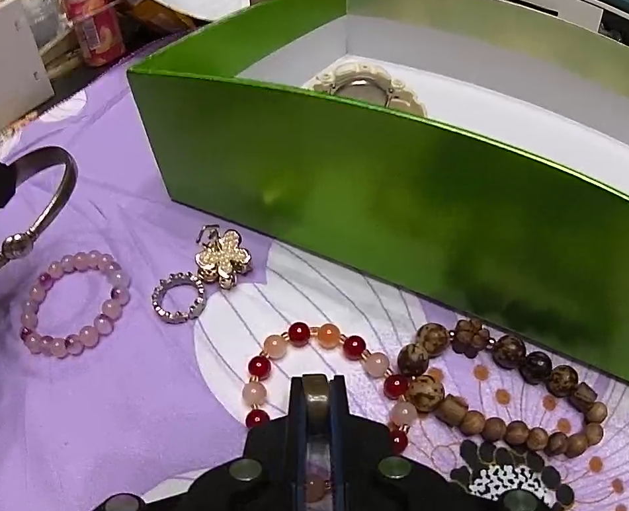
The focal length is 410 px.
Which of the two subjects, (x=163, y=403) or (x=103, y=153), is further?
(x=103, y=153)

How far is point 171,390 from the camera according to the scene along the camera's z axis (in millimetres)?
131

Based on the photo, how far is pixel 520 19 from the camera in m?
0.214

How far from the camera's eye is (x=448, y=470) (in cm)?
10.9

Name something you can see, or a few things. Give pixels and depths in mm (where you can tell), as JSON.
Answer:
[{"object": "green box", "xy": [392, 200], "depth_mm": 125}, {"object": "bangle", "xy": [58, 187]}, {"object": "silver ring", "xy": [178, 301]}, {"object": "flower charm", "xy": [225, 261], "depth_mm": 154}]

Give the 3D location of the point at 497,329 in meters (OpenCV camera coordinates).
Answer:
(0.068, 0.027, 0.140)

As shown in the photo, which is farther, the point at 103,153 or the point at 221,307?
the point at 103,153

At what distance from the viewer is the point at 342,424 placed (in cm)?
8.9

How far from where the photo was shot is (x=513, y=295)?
125 millimetres

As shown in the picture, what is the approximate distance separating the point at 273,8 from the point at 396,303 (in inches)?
7.07

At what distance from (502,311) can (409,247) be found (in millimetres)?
41

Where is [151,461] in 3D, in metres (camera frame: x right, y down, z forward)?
(-0.054, 0.067, 0.114)

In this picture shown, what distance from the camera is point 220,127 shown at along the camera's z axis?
0.139 m

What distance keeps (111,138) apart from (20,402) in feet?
0.597

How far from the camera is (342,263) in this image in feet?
0.539

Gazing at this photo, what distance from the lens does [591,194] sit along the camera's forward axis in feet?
0.280

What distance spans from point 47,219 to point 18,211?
138 millimetres

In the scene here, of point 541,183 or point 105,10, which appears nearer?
point 541,183
